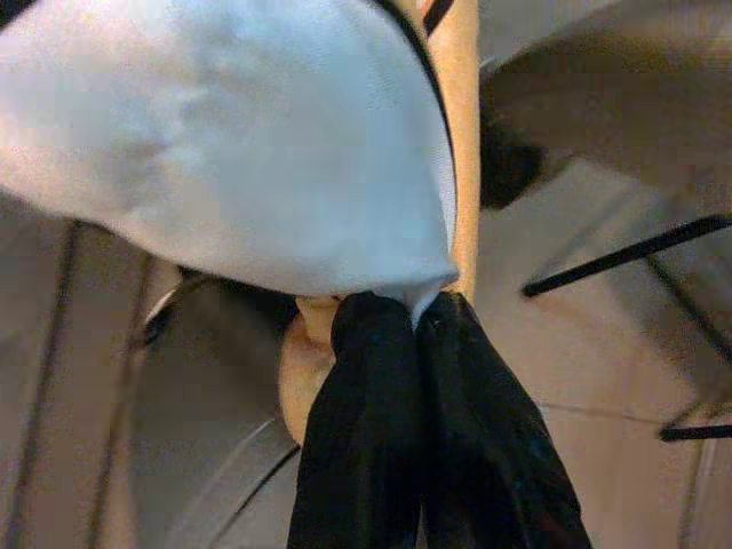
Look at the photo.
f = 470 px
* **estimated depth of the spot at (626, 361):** 84 centimetres
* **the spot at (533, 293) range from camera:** 76 centimetres
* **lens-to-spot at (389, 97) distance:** 7 centimetres
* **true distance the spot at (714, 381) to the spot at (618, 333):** 27 centimetres
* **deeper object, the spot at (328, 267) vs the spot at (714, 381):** the spot at (714, 381)
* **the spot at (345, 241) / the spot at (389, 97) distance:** 2 centimetres
